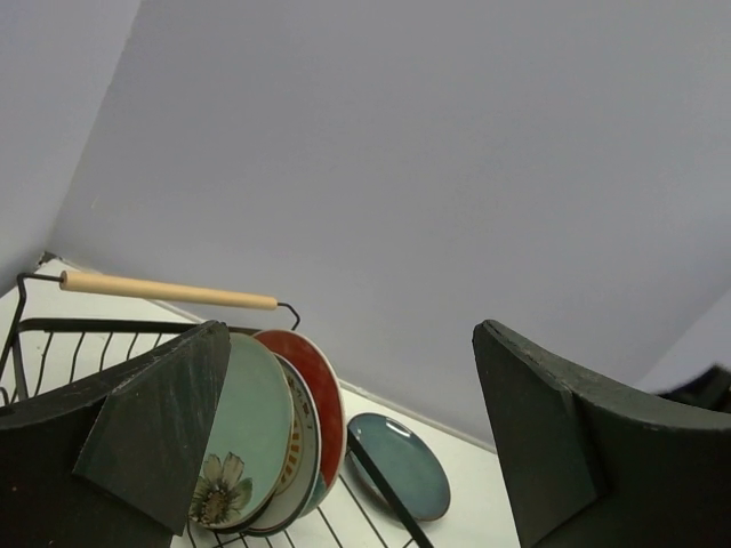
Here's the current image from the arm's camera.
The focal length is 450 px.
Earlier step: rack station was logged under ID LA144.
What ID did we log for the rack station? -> The rack station was logged as LA144.
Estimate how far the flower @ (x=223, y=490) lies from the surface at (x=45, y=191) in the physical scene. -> 0.481 metres
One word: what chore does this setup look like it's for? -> Dishes
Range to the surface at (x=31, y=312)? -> 0.591 metres
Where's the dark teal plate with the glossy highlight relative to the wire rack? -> It's lying on the white surface next to the rack.
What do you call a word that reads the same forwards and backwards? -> A palindrome
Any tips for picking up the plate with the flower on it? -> Grip it gently by the rim and lift it straight up so it doesn't knock the plates beside it.
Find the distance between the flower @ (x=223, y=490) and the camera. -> 0.451 metres
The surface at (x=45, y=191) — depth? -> 0.613 metres
